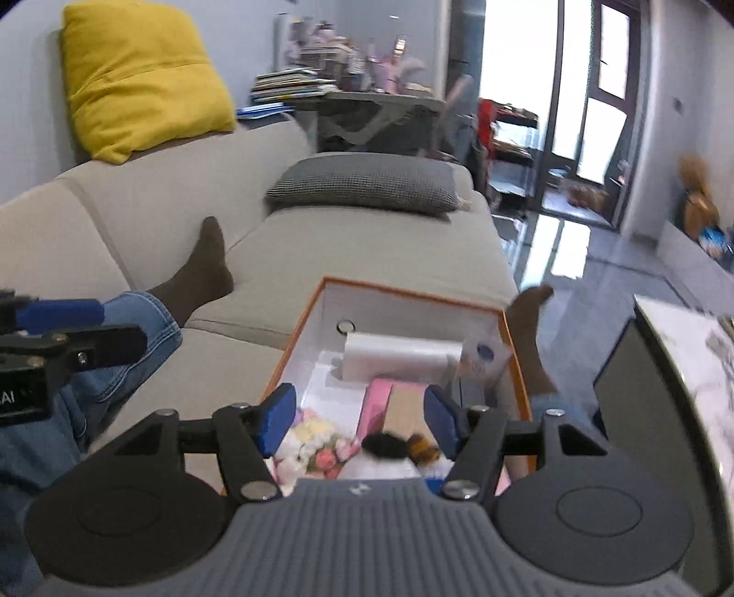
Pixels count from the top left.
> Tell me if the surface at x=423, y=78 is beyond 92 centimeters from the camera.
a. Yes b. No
a
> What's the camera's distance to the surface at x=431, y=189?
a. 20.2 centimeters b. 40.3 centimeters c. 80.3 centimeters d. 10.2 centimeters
c
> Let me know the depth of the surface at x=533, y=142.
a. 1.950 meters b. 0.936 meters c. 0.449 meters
a
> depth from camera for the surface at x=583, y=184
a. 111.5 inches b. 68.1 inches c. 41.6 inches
a
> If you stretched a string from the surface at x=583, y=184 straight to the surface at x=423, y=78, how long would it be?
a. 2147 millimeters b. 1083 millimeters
a
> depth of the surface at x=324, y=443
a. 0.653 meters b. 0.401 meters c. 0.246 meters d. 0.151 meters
c
